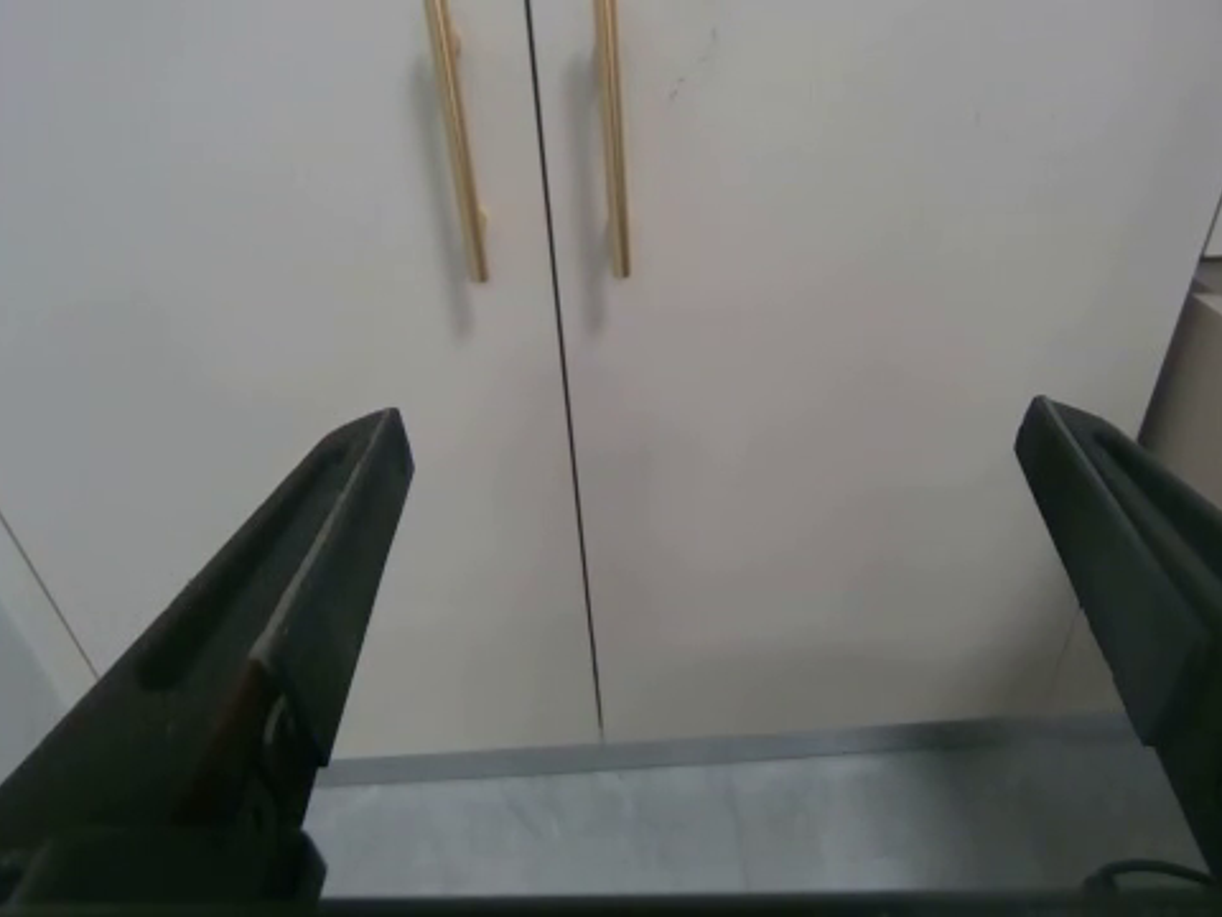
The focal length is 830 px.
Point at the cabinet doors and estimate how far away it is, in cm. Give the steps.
Position in the image: (864, 385)
Edge pixels: (568, 369), (1159, 369)
Apparent size = 1159 − 568 = 591 px
True size ≈ 40.5 cm
Depth = focal length × true size / apparent size = 830 × 40.5 / 591 = 56.9 cm
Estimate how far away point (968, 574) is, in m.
0.673
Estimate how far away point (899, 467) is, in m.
0.600
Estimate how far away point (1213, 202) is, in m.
0.497
